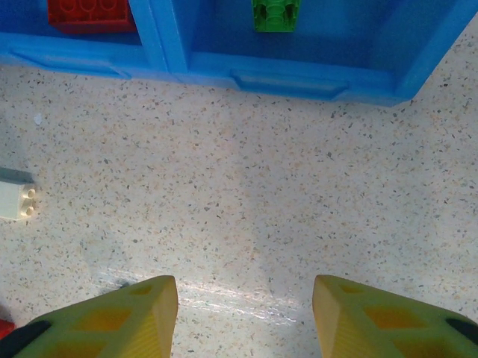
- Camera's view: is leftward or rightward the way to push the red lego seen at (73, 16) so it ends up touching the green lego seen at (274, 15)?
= rightward
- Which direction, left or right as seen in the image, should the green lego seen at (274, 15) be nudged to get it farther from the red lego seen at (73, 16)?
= right
